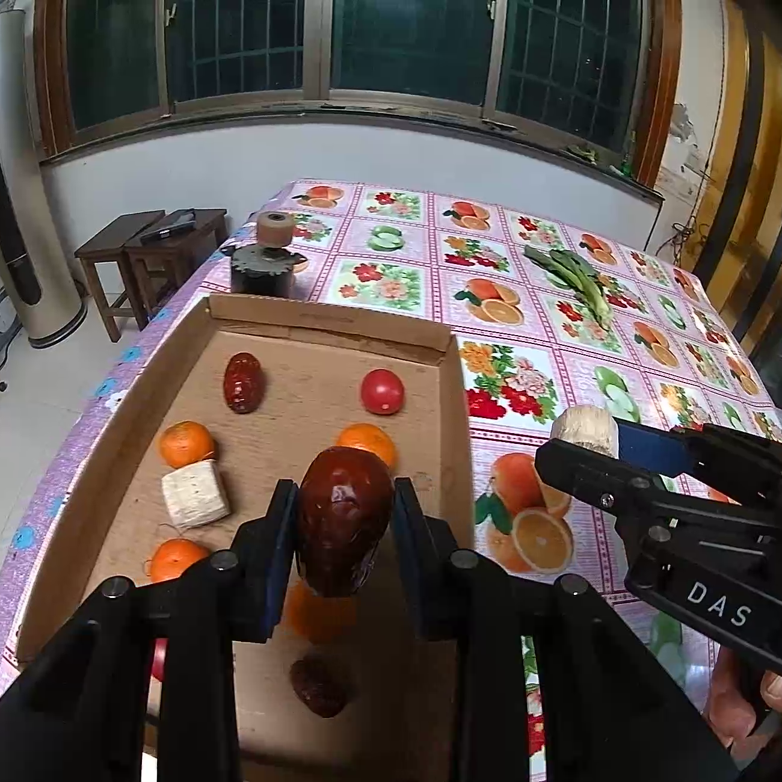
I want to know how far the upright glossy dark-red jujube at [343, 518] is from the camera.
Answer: 9.9 centimetres
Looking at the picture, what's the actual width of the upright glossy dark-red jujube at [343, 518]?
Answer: 2.6 centimetres
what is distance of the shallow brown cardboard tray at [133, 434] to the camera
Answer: 21.2 centimetres
